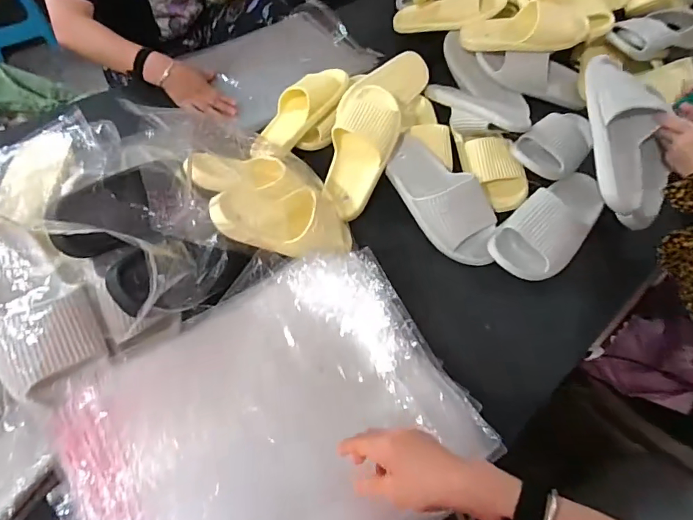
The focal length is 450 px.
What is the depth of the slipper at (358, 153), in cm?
80.0
